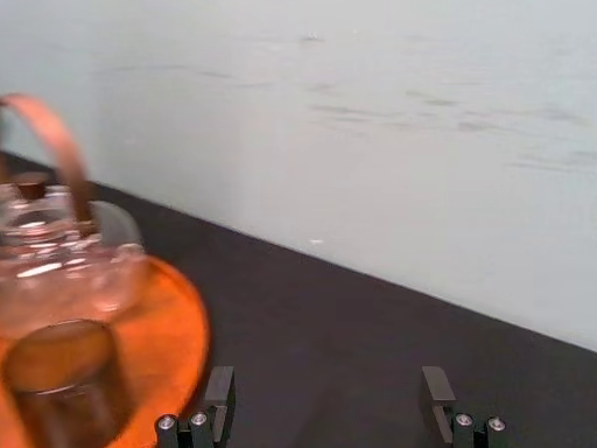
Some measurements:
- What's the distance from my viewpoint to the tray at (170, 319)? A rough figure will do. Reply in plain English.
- The camera is 40 cm from the tray at (170, 319).
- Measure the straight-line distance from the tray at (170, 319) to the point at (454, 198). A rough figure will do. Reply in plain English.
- 27 cm or so.
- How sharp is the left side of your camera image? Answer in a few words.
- Blurry, not sharp
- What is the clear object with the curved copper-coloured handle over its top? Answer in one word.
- Teapot
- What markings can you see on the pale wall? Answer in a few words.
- Dark scuffs and streaks
